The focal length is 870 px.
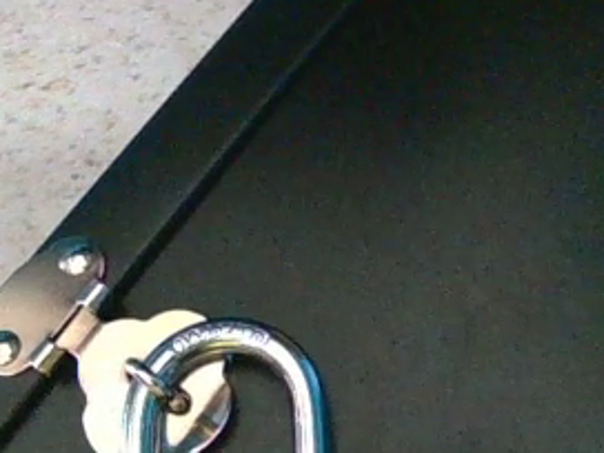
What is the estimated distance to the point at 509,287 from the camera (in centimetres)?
12.2

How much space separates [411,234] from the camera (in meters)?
0.126

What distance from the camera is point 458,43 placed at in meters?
0.138

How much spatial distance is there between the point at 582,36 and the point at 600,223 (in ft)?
0.104

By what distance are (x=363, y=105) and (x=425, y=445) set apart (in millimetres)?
52

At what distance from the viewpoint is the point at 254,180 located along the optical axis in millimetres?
131

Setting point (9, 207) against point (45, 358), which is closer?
point (45, 358)

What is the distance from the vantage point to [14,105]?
368 mm

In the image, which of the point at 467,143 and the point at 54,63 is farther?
the point at 54,63

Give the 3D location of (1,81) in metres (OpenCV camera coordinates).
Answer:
(-0.129, -0.063, 0.374)

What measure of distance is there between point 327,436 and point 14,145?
0.283m

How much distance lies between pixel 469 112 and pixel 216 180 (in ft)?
0.131

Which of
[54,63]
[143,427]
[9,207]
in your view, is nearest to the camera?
[143,427]

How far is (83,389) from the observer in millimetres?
119

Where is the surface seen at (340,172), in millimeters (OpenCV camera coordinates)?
(6, -8, 131)

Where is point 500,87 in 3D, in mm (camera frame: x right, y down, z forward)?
(31, -21, 134)

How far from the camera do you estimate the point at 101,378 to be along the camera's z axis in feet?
0.390

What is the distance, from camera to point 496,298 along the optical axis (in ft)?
0.399

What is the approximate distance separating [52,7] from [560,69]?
30.4 centimetres

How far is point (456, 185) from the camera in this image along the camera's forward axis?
0.129 meters

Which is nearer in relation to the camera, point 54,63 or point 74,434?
point 74,434

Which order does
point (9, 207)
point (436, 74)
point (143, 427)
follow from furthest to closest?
point (9, 207) > point (436, 74) > point (143, 427)
